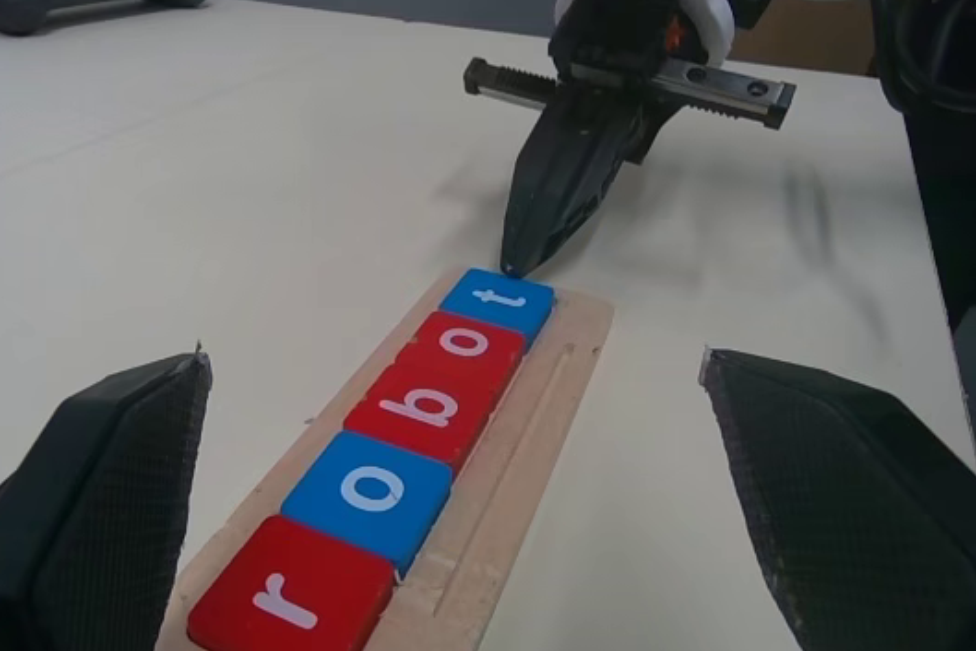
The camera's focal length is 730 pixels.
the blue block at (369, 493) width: 32 mm.
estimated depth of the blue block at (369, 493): 165 mm.
